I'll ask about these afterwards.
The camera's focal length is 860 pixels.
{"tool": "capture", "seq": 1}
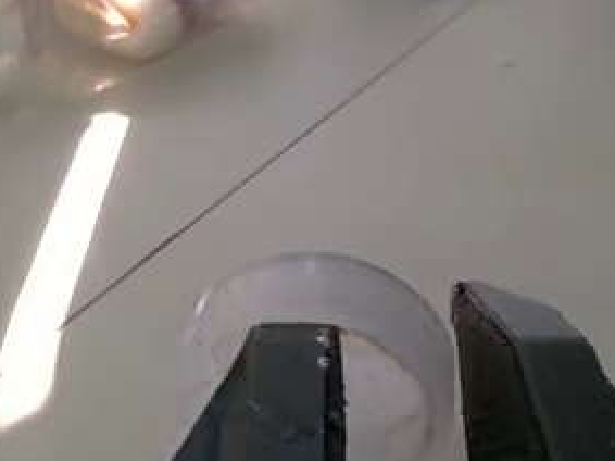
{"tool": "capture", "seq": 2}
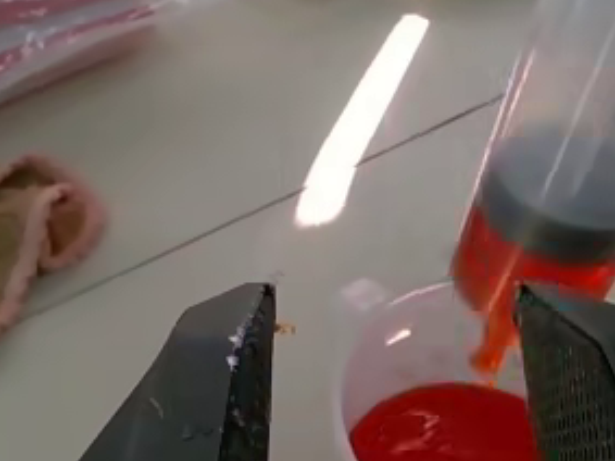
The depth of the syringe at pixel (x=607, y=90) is 16.4cm.
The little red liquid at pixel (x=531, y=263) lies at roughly 19.4cm from the camera.
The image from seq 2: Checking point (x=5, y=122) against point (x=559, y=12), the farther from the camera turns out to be point (x=5, y=122).
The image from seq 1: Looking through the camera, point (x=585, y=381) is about 7.6cm away.
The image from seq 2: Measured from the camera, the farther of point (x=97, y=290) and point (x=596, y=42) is point (x=97, y=290).
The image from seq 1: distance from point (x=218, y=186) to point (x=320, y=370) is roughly 39.2cm
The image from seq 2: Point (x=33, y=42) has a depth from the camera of 45.5cm.
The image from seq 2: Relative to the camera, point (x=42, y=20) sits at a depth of 46.0cm.
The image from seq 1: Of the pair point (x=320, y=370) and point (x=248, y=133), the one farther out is point (x=248, y=133).
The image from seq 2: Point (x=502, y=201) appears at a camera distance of 19.1cm.
